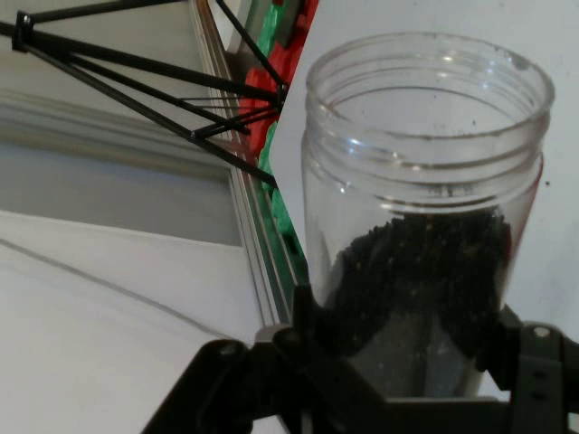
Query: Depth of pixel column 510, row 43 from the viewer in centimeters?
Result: 39.0
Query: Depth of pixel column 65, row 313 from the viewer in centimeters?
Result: 76.1
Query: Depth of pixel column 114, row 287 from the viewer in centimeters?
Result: 83.0
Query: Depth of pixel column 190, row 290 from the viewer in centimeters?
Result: 87.7
